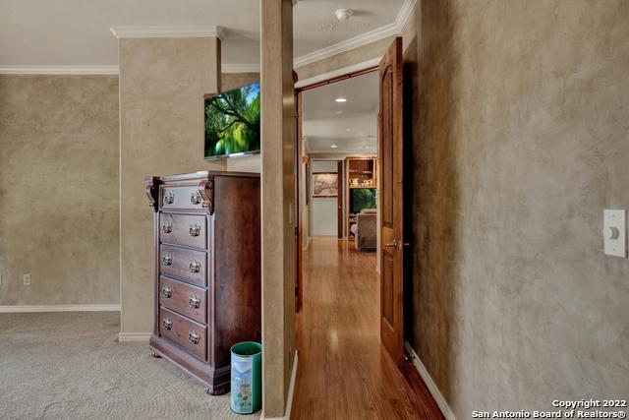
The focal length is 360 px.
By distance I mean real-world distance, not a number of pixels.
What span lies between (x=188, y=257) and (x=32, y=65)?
3.47 m

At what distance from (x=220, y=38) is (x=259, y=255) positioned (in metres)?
2.17

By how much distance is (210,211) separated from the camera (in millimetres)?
2275

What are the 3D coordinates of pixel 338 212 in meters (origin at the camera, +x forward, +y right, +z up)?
(11.71, 0.78, -0.10)

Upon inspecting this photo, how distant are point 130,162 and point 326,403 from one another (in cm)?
258

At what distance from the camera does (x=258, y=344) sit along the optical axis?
2307mm

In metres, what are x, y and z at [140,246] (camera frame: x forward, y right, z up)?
(3.25, -1.57, -0.33)

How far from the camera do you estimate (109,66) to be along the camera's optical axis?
4.12m

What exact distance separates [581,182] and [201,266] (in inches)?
80.6

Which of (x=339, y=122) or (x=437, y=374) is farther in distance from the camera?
(x=339, y=122)

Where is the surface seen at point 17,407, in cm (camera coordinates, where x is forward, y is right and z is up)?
(217, -179, -119)

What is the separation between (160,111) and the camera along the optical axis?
10.6 feet

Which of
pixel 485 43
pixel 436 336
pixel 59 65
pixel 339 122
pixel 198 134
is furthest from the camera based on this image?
pixel 339 122

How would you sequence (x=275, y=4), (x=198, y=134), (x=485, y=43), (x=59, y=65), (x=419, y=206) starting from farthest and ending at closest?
(x=59, y=65), (x=198, y=134), (x=419, y=206), (x=275, y=4), (x=485, y=43)

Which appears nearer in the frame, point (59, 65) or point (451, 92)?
point (451, 92)

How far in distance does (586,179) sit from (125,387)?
2.76m

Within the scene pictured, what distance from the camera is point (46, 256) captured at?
418 centimetres

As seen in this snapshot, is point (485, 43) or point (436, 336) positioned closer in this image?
point (485, 43)

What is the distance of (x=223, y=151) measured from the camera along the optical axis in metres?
3.32

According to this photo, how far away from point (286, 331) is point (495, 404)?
3.56ft

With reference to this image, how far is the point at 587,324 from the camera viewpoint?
992mm

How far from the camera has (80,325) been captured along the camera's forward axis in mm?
3666

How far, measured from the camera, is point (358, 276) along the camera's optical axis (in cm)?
577
